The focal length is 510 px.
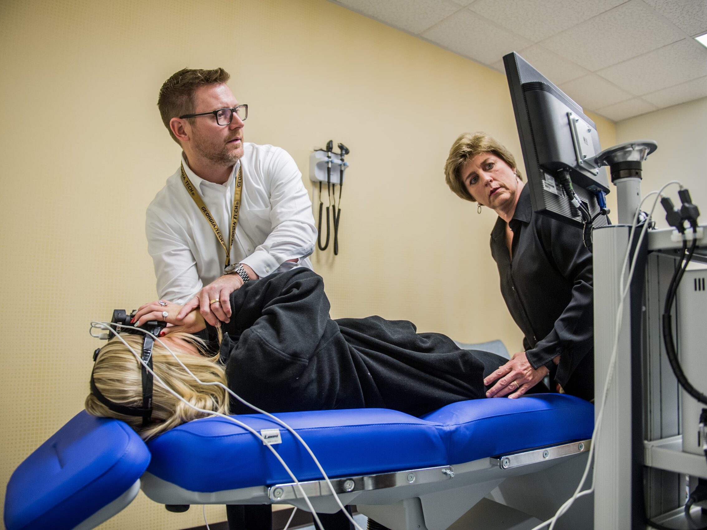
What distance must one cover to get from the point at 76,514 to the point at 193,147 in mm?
1442

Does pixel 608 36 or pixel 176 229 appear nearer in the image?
pixel 176 229

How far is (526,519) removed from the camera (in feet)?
5.12

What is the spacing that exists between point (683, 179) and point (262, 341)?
451 centimetres

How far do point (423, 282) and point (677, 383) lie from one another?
2.21 meters

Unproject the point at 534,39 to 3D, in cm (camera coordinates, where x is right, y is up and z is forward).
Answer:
(122, 151, 343)

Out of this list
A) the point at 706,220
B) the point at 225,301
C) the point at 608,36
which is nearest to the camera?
the point at 225,301

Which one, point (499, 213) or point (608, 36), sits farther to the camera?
point (608, 36)

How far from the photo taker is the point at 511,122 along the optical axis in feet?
13.4

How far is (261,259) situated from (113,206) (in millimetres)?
1013

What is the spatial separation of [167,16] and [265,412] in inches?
86.8

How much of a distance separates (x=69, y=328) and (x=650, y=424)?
2.13 m

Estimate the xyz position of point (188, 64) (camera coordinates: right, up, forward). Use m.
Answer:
(-0.82, 1.00, 2.52)

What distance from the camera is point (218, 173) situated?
6.66 ft

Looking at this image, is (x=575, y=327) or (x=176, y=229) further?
(x=176, y=229)

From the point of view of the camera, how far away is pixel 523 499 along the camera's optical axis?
1641 mm

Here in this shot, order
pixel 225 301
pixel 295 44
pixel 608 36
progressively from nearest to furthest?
pixel 225 301
pixel 295 44
pixel 608 36

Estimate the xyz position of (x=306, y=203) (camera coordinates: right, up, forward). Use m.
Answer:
(-0.19, 0.25, 2.03)

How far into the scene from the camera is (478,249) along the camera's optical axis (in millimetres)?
3780

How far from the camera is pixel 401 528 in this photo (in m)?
1.30

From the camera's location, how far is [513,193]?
199 centimetres

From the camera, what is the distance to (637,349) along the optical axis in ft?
3.58

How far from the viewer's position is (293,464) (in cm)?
103
